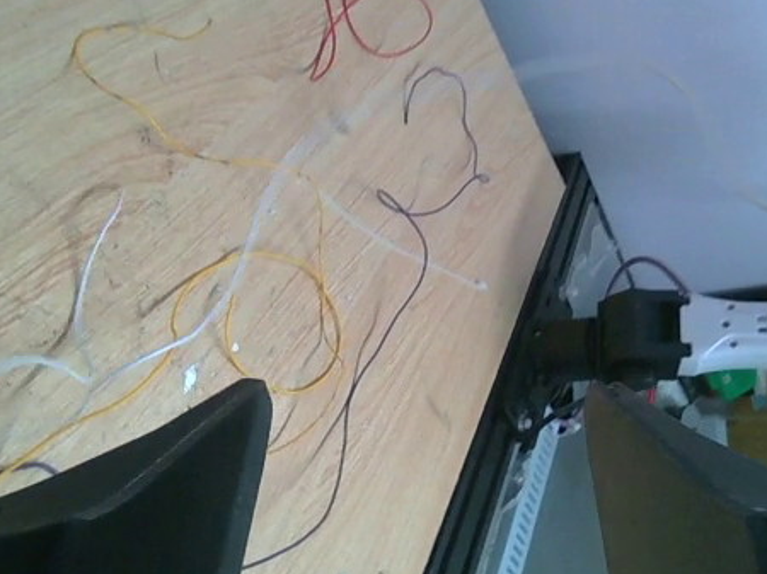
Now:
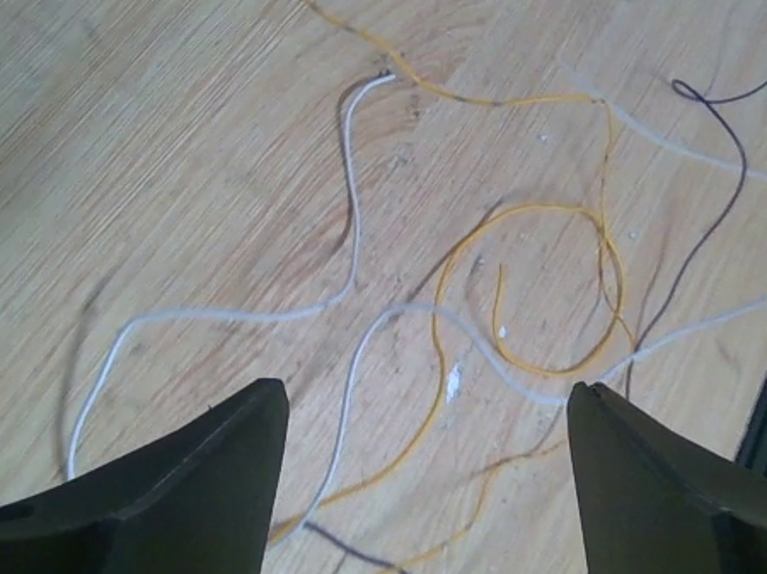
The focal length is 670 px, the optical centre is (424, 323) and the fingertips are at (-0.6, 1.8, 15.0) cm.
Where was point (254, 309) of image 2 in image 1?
[21, 282]
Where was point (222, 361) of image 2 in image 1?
out of view
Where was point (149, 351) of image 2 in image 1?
out of view
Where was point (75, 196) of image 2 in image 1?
out of view
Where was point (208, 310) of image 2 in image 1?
out of view
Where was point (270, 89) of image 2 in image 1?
[53, 130]
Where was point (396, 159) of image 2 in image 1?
[151, 200]
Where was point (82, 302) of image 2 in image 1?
out of view
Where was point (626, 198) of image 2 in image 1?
[342, 269]
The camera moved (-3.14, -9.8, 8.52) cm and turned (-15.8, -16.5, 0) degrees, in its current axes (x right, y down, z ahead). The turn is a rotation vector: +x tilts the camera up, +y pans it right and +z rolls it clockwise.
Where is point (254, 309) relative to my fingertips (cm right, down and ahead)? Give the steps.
Same point in image 1: (21, 282)
Lens distortion: small
Without the rotation = (21, 282) rotated by (15.8, 16.5, 0) degrees = (238, 104)
Parallax in y = 104 - 309 = -205 px
Pixels from centre = 104 - 323 = -219 px
Depth = (focal length × move down - pixels from centre × move ahead) / parallax = (670 × (-9.8) - (-219) × 8.52) / (-205) = (-6566 - (-1865.88)) / (-205) = -4700.12 / (-205) = 22.9 cm
Right of the camera = (x - centre x) × depth / focal length = (254 - 424) × 22.9 / 670 = -5.8 cm
Down from the camera = (y - centre y) × depth / focal length = (309 - 323) × 22.9 / 670 = -0.5 cm
Offset = (right, down, depth) - fingertips = (-5.8, -0.5, 22.9) - (-0.6, 1.8, 15.0) = (-5.2, -2.3, 7.9) cm
Is that point where the fingertips would close? no
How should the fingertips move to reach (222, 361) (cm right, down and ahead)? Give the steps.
Same point in image 1: out of view, so can't triangulate
Estimated depth ≈ 22.3 cm
Right of the camera = (x - centre x) × depth / focal length = (222 - 424) × 22.3 / 670 = -6.7 cm
Down from the camera = (y - centre y) × depth / focal length = (361 - 323) × 22.3 / 670 = 1.3 cm
Offset = (right, down, depth) - fingertips = (-6.7, 1.3, 22.3) - (-0.6, 1.8, 15.0) = (-6.1, -0.5, 7.3) cm
Is that point where the fingertips would close? no
